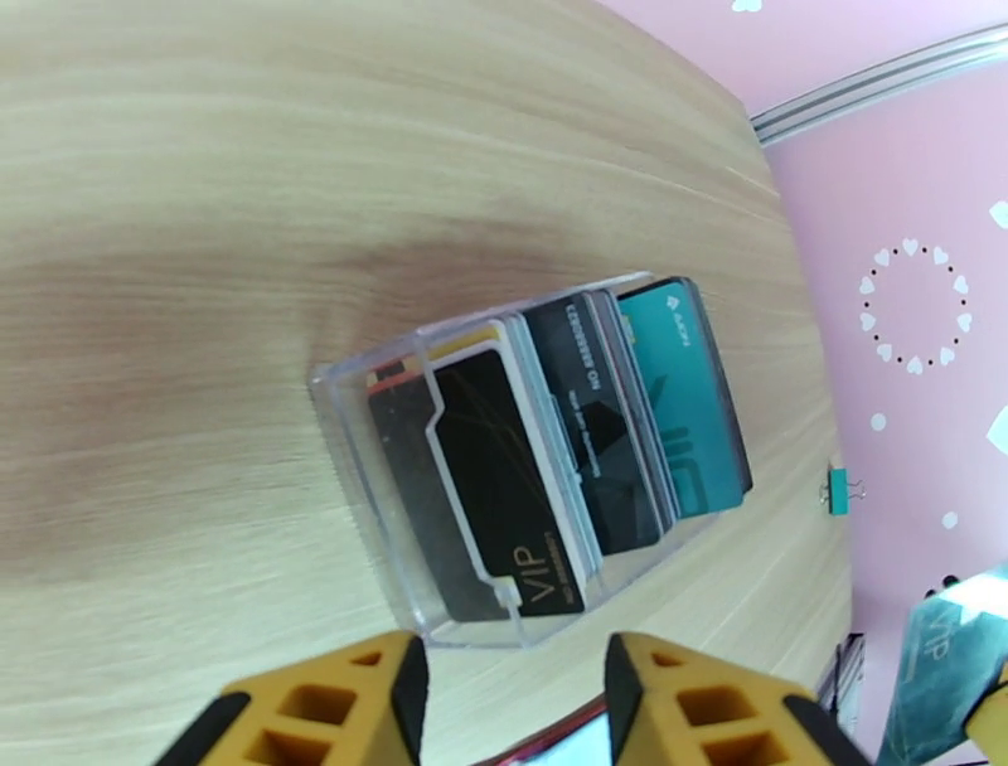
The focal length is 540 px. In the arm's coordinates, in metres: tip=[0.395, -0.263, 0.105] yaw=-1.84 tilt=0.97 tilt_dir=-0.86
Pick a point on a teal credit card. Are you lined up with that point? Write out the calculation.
Teal credit card: at (669, 333)
Spot straight below the gripper: (333, 597)
Gap right in the picture ≈ 0.087 m
Gap up in the picture ≈ 0.091 m
Picture right, in the arm's axes = (cos(yaw), sin(yaw)) = (cos(-1.84), sin(-1.84)) = (-0.266, -0.964)
Picture up, in the arm's axes = (-sin(yaw), cos(yaw)) = (0.964, -0.266)
Move = gap right × picture right + gap up × picture up = 0.087 × (-0.266, -0.964) + 0.091 × (0.964, -0.266) = (0.065, -0.108) m
Target = tip + move = (0.395, -0.263) + (0.065, -0.108) = (0.460, -0.371) m
Distance to move = √(0.065² + (-0.108)²) = 0.126 m
Lined up (within 0.02 m)? 0.126 ≥ 0.02, so no
